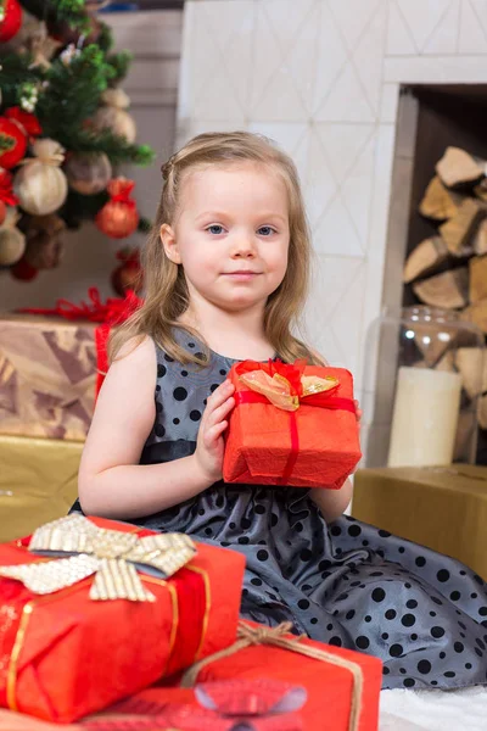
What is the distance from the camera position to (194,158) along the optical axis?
1384mm

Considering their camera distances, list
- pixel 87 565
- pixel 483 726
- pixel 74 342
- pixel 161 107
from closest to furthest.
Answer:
1. pixel 87 565
2. pixel 483 726
3. pixel 74 342
4. pixel 161 107

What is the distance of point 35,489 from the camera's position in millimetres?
1911

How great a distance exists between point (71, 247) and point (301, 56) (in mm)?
885

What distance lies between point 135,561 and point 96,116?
5.60 feet

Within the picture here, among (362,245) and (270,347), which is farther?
(362,245)

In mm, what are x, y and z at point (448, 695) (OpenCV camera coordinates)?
(249, 400, 1224)

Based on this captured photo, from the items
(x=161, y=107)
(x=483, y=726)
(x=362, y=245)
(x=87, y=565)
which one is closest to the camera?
(x=87, y=565)

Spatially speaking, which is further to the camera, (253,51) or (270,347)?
(253,51)

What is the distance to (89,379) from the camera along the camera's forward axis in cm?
194

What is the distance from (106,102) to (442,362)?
100 cm

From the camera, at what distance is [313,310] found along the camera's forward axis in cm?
234

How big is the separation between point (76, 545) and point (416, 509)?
1.01 meters

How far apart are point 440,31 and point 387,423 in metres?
0.87

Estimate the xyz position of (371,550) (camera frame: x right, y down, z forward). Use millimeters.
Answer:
(185, 266, 1455)

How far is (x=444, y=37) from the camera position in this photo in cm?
218

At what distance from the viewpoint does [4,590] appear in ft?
2.72

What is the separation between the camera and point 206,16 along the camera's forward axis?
245cm

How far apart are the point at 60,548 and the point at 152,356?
1.65ft

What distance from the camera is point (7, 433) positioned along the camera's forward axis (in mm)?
1951

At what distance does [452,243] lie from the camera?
2.31 metres

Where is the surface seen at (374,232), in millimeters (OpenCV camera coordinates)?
(296, -301, 2277)

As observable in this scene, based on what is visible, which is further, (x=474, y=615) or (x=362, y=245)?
(x=362, y=245)
